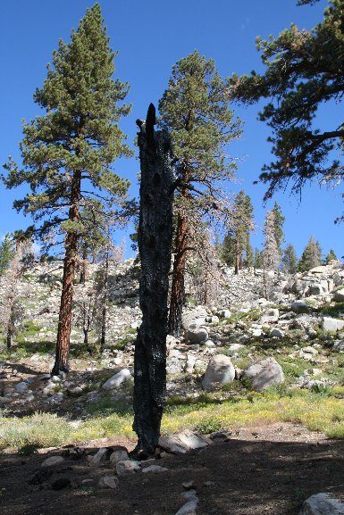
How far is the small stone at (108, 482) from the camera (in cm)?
560.4
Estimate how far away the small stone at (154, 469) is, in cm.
603.1
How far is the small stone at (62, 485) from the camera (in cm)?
574.2
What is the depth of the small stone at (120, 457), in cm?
693.9
